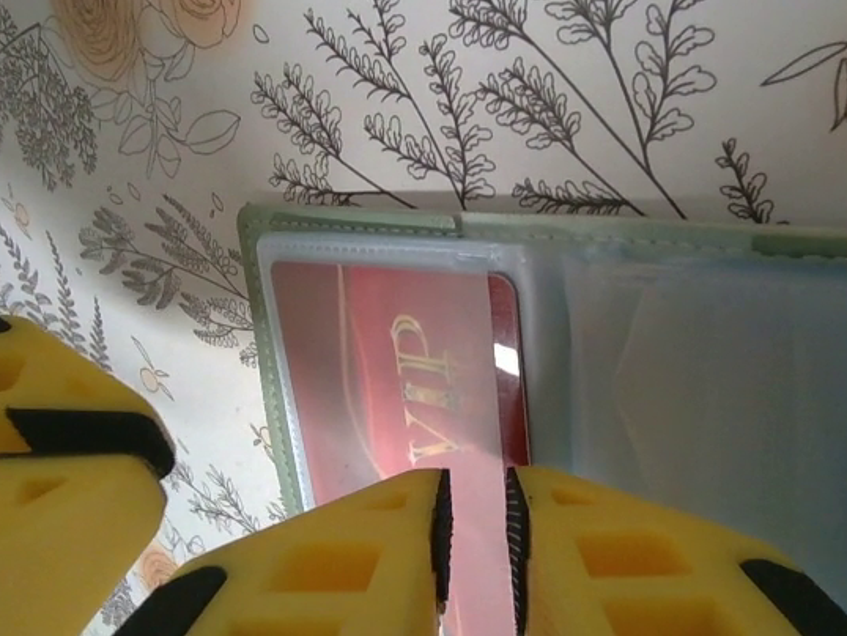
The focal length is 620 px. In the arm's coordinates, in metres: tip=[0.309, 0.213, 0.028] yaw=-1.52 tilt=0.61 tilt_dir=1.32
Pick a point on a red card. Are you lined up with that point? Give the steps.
Red card: at (402, 356)
Going straight down, the gripper lands at: (526, 449)
Offset right in the image ≈ -0.026 m
Offset up in the image ≈ 0.011 m
Image right, in the arm's axes = (cos(yaw), sin(yaw)) = (cos(-1.52), sin(-1.52)) = (0.051, -0.999)
Image up, in the arm's axes = (-sin(yaw), cos(yaw)) = (0.999, 0.051)
Move = offset right × image right + offset up × image up = -0.026 × (0.051, -0.999) + 0.011 × (0.999, 0.051) = (0.010, 0.027) m
Target = tip + move = (0.309, 0.213) + (0.010, 0.027) = (0.319, 0.240) m
Length of the move = √(0.010² + 0.027²) = 0.029 m
Lined up (within 0.02 m)? 0.029 ≥ 0.02, so no
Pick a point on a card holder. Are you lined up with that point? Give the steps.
Card holder: at (767, 380)
Going straight down, the gripper lands at: (526, 449)
Offset right in the image ≈ 0.036 m
Offset up in the image ≈ 0.022 m
Image right, in the arm's axes = (cos(yaw), sin(yaw)) = (cos(-1.52), sin(-1.52)) = (0.051, -0.999)
Image up, in the arm's axes = (-sin(yaw), cos(yaw)) = (0.999, 0.051)
Move = offset right × image right + offset up × image up = 0.036 × (0.051, -0.999) + 0.022 × (0.999, 0.051) = (0.024, -0.035) m
Target = tip + move = (0.309, 0.213) + (0.024, -0.035) = (0.333, 0.178) m
Length of the move = √(0.024² + (-0.035)²) = 0.042 m
Lined up (within 0.02 m)? 0.042 ≥ 0.02, so no
